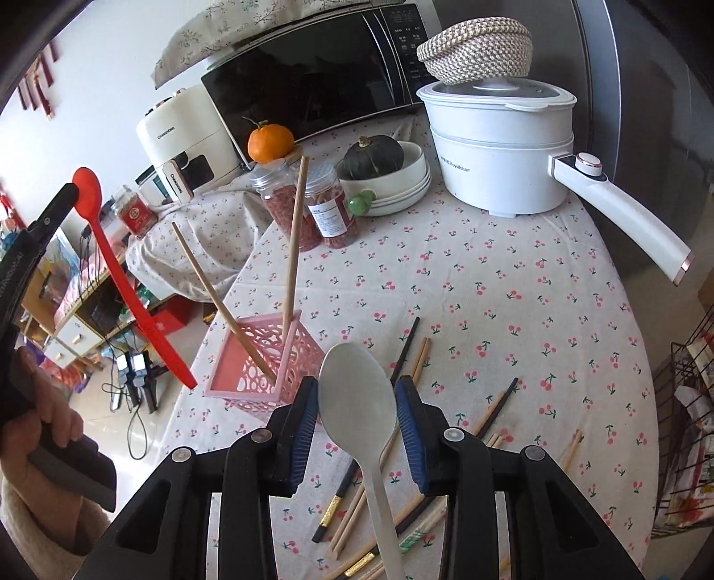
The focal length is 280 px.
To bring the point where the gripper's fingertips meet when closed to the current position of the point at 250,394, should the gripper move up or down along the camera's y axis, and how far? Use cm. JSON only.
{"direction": "down", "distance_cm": 2.0}

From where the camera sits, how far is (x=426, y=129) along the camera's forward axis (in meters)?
0.519

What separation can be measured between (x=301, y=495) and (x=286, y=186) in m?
0.372

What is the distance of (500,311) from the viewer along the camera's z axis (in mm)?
266

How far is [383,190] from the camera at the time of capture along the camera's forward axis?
367mm

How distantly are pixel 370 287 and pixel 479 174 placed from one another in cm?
21.1

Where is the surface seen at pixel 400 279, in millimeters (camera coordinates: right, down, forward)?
(50, -42, 334)

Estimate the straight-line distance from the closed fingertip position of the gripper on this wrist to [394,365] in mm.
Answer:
147

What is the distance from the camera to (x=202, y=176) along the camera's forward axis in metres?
0.531

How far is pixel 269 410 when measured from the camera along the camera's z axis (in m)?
0.212

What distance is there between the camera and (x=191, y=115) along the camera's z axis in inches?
16.39

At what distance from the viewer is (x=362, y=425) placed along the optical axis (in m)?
0.119

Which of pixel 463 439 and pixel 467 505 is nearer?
pixel 467 505

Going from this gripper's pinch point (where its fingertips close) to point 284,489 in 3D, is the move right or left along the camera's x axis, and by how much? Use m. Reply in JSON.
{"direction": "left", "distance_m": 0.023}

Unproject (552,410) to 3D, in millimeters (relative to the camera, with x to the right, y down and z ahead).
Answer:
(171, 85, 189)

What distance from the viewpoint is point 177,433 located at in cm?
29.3

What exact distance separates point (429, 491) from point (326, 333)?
0.871 ft

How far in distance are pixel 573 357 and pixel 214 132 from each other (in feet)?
2.540

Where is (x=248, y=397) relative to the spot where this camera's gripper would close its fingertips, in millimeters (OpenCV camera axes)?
(-79, 23, 48)

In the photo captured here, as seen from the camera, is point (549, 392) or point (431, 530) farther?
point (549, 392)

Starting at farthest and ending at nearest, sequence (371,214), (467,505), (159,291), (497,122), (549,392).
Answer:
(159,291) → (371,214) → (497,122) → (549,392) → (467,505)

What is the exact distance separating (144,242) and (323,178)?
0.625m

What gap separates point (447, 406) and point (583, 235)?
30.8 centimetres

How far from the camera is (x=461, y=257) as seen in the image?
0.325m

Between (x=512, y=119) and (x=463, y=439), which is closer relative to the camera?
(x=463, y=439)

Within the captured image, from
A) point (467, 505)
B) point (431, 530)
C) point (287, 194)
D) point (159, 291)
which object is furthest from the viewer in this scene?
point (159, 291)

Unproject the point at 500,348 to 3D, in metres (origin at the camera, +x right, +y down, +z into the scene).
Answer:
(0.139, 0.033, 0.243)
